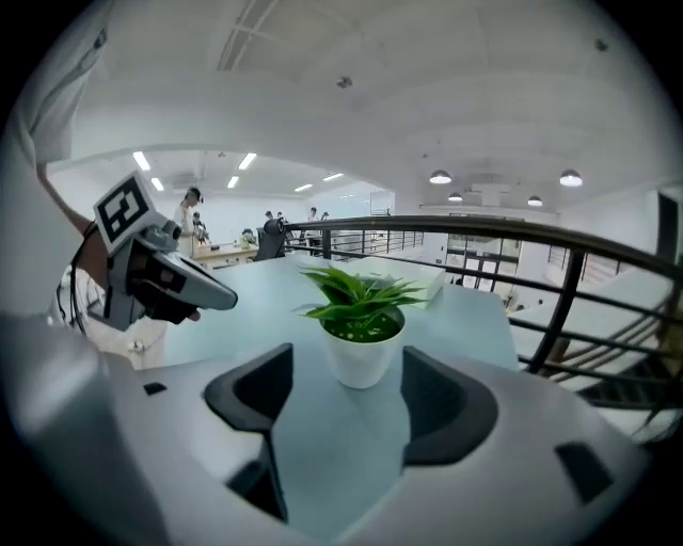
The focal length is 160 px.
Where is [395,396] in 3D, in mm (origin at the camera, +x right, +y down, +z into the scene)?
(64, 166, 175)

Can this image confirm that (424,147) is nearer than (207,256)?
No

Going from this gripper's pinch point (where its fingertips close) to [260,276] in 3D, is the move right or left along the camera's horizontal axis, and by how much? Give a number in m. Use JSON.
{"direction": "left", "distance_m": 0.381}

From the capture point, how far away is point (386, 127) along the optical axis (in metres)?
3.174

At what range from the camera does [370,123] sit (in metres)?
3.070

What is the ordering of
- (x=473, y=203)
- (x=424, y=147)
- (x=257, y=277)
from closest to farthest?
(x=257, y=277)
(x=424, y=147)
(x=473, y=203)

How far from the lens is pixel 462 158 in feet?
12.288

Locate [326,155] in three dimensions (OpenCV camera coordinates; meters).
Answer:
(-0.399, -2.214, 2.706)

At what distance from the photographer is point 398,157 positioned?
14.413 ft

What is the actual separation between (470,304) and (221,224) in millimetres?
8225

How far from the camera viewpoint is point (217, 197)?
539.6 cm

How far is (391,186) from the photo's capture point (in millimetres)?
4609

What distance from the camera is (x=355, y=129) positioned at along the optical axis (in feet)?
9.628

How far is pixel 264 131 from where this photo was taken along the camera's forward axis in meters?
1.786

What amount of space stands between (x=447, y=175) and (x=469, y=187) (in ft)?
10.205

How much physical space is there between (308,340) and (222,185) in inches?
321.19

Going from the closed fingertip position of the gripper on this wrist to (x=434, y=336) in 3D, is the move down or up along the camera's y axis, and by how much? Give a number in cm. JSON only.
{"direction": "down", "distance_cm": 8.0}

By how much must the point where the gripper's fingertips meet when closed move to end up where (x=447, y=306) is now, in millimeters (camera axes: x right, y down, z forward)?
(283, 47, 289)

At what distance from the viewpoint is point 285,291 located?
524 mm

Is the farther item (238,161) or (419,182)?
(419,182)

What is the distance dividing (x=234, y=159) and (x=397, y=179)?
17.925ft

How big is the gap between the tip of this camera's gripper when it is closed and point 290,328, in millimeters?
258

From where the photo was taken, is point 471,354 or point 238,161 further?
point 238,161

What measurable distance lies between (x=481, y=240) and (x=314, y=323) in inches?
332.59

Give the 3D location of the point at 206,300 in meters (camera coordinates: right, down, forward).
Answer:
(-0.149, 0.032, 0.139)

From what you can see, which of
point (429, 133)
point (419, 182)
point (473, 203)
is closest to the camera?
point (429, 133)

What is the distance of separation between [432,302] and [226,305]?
18.56 inches
